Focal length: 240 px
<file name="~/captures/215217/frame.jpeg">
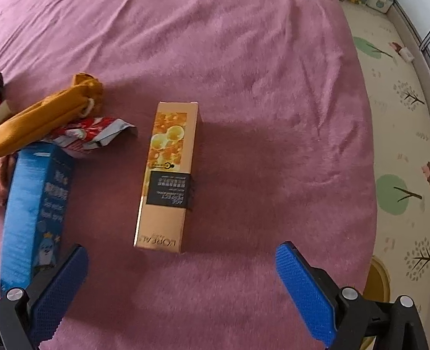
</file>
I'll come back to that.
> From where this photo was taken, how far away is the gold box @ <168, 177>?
Close to 0.17 metres.
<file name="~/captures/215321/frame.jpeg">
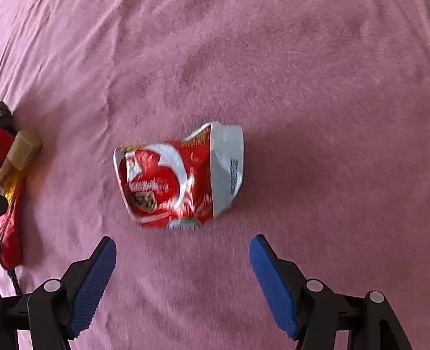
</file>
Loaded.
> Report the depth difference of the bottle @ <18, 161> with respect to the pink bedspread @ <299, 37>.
Just about 0.04 metres.
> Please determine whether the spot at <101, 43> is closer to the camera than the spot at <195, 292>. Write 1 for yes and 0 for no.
0
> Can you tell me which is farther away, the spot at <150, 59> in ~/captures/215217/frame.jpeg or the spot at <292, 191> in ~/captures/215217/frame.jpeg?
I'd go with the spot at <150, 59> in ~/captures/215217/frame.jpeg.
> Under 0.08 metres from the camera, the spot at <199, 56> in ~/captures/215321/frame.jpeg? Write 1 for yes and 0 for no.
0
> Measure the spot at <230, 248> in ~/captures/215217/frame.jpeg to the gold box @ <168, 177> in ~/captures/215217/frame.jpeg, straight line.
0.08 metres
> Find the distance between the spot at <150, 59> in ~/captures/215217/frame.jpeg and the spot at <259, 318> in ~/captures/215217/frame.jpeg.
0.30 metres
